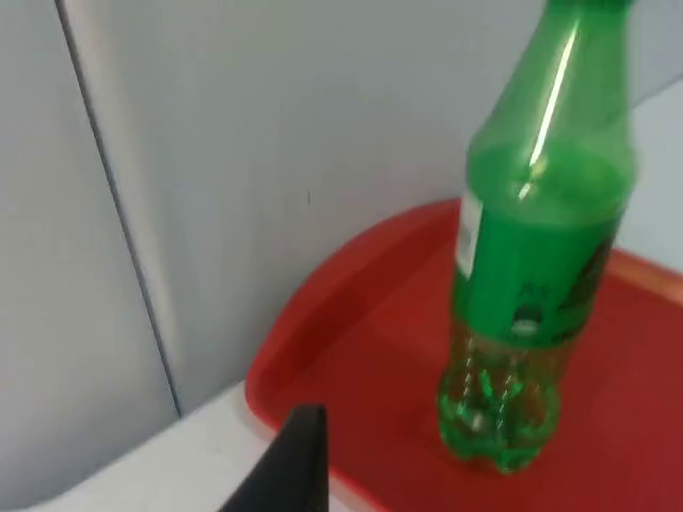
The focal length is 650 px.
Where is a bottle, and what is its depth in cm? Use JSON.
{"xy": [551, 160], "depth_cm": 22.3}
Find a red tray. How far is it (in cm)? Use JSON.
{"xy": [356, 344], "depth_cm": 40.1}
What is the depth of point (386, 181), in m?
0.435
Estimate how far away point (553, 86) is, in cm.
21.6
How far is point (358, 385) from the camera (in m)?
0.377
